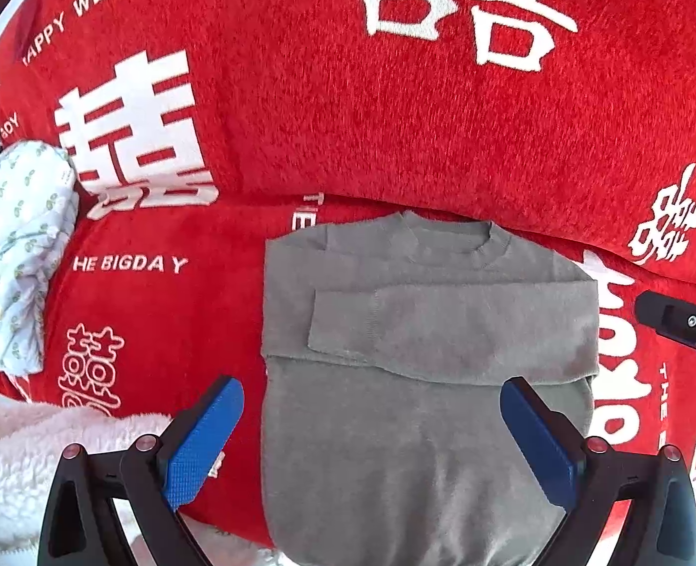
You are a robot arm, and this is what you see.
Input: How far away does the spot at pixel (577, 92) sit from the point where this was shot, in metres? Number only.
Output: 0.209
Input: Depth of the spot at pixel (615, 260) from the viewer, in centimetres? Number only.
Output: 37.0
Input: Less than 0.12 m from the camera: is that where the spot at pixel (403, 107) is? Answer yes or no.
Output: no
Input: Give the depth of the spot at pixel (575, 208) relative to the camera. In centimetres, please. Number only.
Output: 30.3
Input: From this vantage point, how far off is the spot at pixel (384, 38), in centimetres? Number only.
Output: 22.7
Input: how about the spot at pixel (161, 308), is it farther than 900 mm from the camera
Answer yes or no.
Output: no
